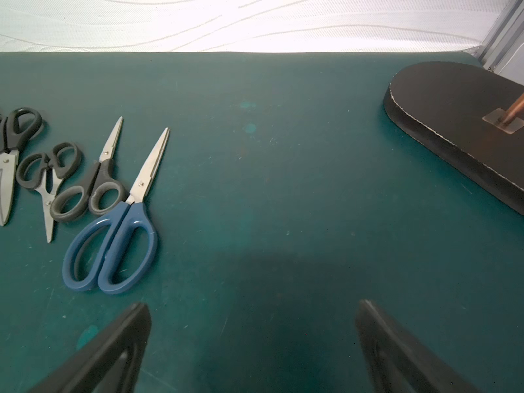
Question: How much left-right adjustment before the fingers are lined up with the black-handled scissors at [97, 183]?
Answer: Left 5.8 inches

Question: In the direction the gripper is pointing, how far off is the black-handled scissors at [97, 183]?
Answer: About 5.4 inches

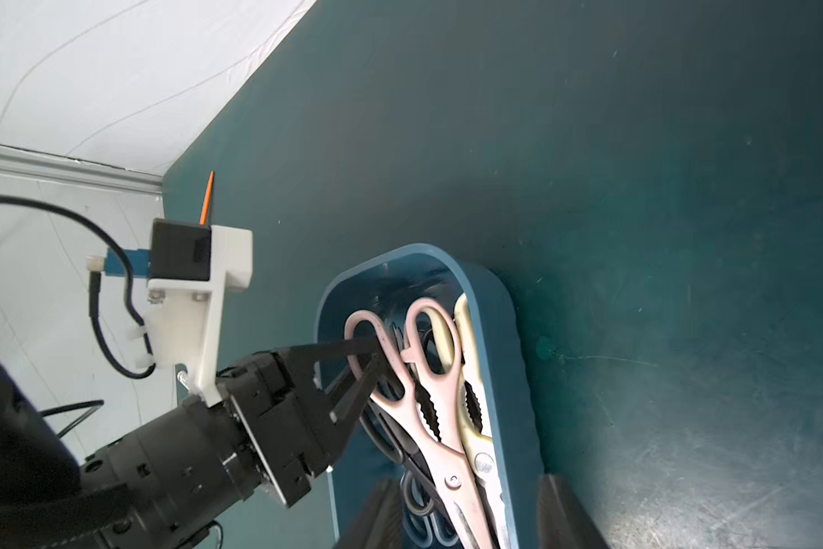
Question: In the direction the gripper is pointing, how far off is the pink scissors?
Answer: About 4.8 inches

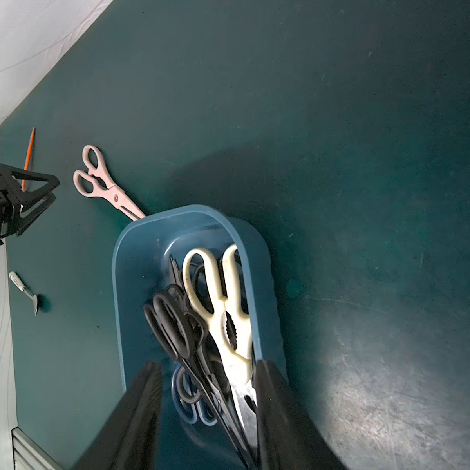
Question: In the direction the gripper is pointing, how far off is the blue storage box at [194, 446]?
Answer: About 3.7 inches

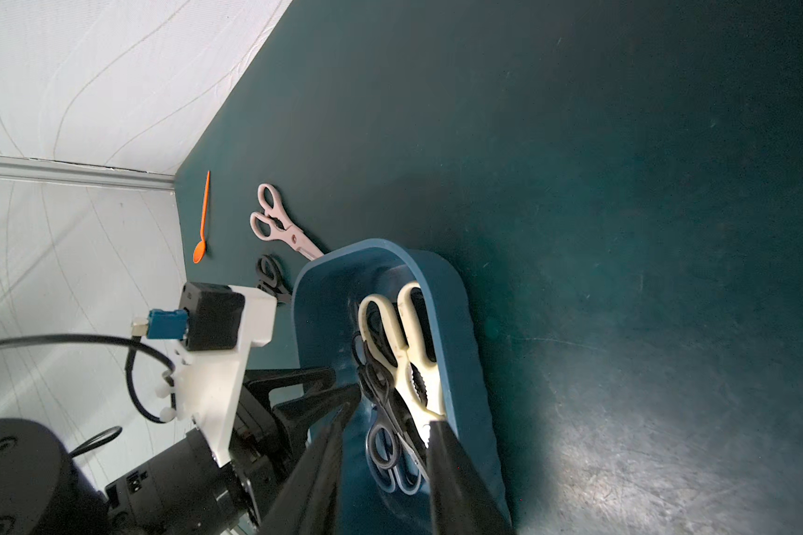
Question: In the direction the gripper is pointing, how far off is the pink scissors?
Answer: About 12.2 inches

